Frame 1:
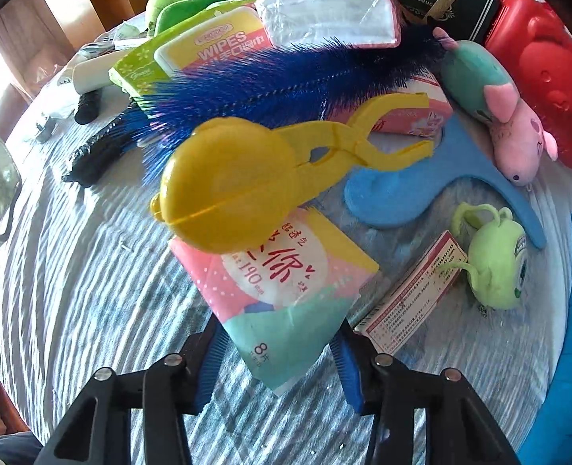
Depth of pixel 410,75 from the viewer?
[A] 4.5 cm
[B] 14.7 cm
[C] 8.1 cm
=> B
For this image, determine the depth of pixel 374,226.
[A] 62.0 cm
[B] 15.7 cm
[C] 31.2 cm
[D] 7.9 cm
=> B
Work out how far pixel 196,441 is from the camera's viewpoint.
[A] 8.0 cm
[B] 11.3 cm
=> B
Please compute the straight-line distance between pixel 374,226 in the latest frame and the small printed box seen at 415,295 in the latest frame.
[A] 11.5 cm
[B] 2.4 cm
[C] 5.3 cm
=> C
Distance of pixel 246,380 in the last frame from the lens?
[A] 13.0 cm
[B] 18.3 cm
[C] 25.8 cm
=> A
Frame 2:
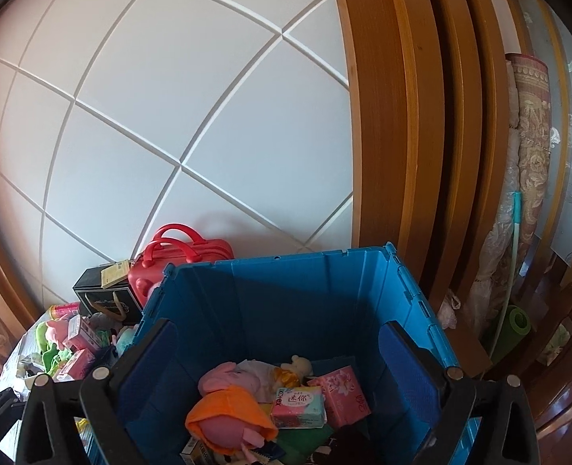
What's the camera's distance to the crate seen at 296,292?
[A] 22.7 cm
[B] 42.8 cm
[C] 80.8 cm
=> B
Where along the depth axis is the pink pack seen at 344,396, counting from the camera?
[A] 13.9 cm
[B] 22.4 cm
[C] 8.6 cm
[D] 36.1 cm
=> D
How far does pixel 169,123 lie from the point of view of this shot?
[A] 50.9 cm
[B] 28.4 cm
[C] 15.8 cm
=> A
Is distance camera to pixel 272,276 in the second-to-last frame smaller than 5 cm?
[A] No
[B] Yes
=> A
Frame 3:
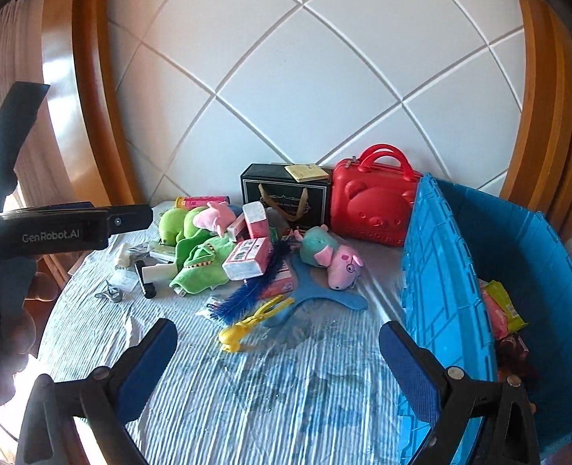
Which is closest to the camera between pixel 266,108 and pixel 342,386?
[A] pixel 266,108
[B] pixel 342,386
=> B
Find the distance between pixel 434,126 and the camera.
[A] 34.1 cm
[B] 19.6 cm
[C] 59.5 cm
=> C
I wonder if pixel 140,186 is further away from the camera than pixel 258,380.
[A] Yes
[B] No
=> A
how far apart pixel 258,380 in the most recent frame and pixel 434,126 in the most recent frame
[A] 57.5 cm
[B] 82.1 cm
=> B
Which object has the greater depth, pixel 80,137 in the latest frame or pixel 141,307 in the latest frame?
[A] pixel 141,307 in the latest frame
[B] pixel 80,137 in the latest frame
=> B
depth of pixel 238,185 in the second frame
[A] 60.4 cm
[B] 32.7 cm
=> A
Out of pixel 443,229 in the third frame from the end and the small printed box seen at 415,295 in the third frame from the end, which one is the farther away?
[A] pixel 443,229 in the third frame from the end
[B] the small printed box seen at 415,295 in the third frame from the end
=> A
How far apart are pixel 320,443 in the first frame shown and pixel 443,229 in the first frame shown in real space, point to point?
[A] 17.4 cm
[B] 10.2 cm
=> A
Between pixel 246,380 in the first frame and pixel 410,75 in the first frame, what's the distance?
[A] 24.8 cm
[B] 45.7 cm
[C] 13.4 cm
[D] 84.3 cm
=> A
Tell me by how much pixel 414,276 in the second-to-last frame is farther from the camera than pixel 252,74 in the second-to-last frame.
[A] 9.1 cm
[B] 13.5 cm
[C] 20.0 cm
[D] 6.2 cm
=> B
